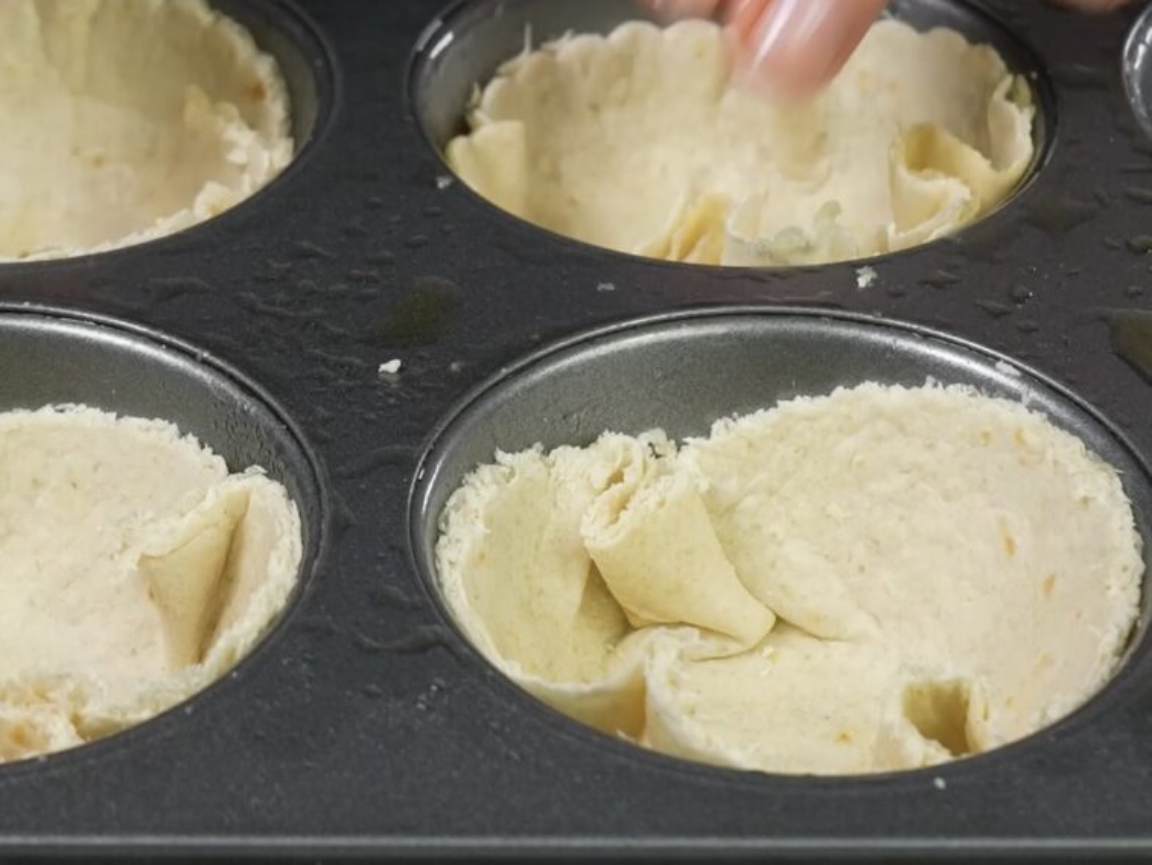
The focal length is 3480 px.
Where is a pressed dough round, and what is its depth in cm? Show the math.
Position in the image: (746, 151)
Edge pixels: (446, 151), (1031, 146)
Size in pixels = sqrt((1031 - 446)^2 + (151 - 146)^2) = 585 px
Physical size: about 6.4 cm
Distance = focal length * physical size / size in pixels = 3480 * 6.4 / 585 = 38.1 cm
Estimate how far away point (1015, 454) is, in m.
0.314
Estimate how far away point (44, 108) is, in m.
0.394
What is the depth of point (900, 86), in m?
0.379
